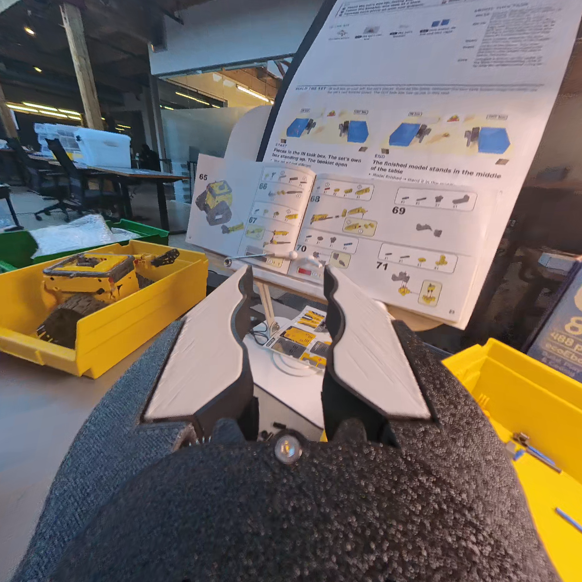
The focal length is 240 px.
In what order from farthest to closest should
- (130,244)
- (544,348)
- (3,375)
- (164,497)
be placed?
1. (130,244)
2. (3,375)
3. (544,348)
4. (164,497)

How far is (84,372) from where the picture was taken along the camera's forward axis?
1.103ft

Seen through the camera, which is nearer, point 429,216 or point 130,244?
point 429,216

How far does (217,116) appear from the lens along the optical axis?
4.538 meters

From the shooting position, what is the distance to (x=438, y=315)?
0.233 meters

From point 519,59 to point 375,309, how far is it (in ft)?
1.059

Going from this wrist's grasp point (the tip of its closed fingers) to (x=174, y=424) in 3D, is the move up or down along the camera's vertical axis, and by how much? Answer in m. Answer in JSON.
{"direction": "down", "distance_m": 0.047}

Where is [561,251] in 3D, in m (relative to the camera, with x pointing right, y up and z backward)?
(1.399, 0.206, -1.263)

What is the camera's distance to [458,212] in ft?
0.767

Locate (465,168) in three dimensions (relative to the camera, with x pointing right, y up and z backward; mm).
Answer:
(170, 119, -238)

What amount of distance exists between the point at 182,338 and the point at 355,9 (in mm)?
475

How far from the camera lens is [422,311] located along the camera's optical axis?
0.786 feet

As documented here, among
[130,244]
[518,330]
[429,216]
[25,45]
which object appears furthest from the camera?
[25,45]

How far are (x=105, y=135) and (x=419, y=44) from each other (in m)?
4.365

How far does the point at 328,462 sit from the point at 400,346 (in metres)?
0.046

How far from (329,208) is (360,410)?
256mm

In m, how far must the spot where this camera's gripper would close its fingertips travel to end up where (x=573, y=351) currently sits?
0.358

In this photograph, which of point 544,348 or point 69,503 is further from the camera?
point 544,348

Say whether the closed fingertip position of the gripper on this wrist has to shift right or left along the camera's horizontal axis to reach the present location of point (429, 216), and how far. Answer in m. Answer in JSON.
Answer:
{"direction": "right", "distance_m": 0.139}

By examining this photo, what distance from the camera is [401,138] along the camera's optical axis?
0.864 feet

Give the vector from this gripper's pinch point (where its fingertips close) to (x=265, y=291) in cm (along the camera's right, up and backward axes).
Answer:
(-4.0, -1.6, -23.4)

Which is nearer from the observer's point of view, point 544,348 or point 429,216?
point 429,216

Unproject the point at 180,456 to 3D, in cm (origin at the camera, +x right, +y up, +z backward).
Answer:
(-2.3, -3.4, -5.0)

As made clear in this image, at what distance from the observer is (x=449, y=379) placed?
0.071 meters

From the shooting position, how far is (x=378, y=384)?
0.069 m

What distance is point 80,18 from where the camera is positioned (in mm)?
3785

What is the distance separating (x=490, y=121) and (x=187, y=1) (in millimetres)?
5994
